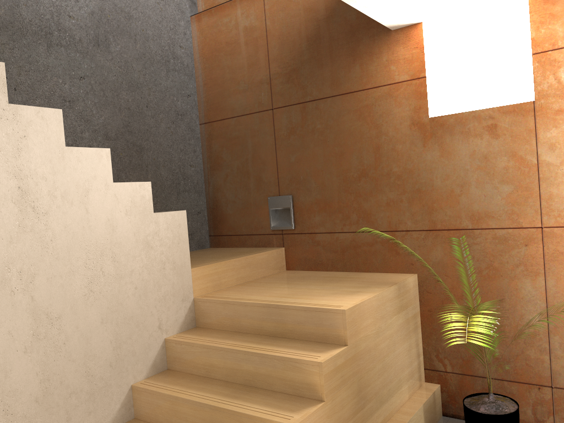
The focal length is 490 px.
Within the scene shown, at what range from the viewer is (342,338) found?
2.41 meters

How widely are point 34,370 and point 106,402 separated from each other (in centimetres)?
44

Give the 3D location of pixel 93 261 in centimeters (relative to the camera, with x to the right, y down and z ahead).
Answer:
(-95, 25, 246)

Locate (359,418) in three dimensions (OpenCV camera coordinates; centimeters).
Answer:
(39, 104, 246)

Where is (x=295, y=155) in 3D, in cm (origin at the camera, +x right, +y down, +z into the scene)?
(10, -42, 369)

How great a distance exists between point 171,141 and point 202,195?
54 cm

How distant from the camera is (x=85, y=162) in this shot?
2445 mm

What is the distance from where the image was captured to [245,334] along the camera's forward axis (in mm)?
2755

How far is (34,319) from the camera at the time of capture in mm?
2203

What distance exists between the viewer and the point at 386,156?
3.27 meters

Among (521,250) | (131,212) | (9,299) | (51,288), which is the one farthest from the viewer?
(521,250)

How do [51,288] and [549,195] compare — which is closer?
[51,288]

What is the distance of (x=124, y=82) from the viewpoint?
11.9ft

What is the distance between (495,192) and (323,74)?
1441 millimetres

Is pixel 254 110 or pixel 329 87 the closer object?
pixel 329 87

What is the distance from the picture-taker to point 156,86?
12.7 feet

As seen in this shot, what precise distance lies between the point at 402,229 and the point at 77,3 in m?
2.69

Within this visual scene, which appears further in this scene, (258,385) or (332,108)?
(332,108)

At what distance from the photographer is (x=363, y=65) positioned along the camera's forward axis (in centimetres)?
332

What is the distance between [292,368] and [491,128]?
5.93 ft

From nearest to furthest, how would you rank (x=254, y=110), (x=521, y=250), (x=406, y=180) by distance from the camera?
(x=521, y=250) → (x=406, y=180) → (x=254, y=110)

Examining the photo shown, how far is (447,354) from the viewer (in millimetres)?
3127

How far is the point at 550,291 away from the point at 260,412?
178cm
